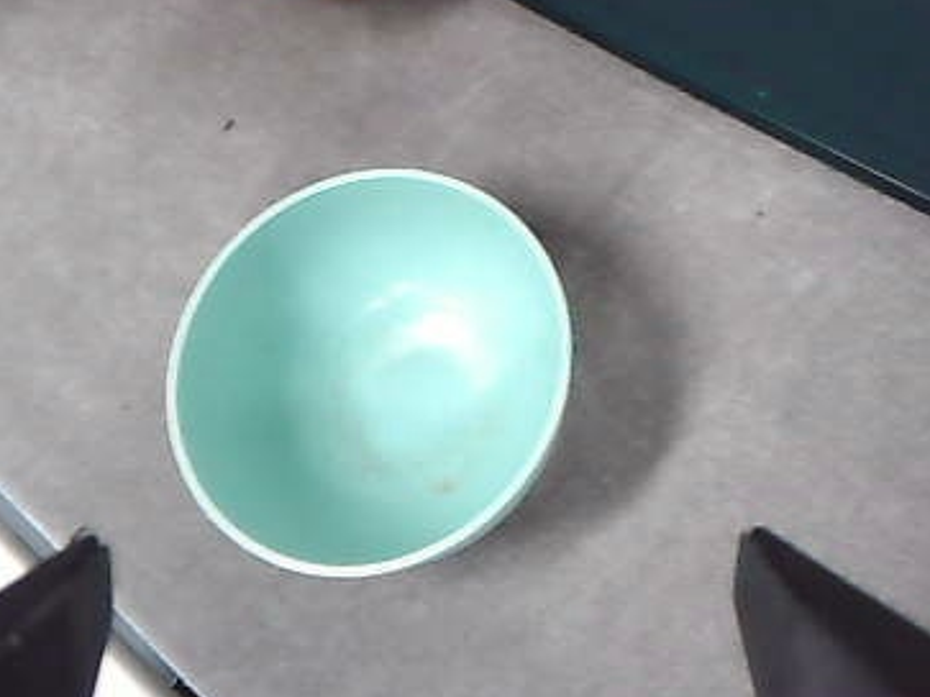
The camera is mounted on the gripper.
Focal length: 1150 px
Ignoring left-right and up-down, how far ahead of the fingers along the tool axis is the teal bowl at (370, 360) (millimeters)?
245
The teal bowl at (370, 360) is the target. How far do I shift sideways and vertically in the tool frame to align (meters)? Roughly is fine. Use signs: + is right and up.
(-0.02, -0.09)
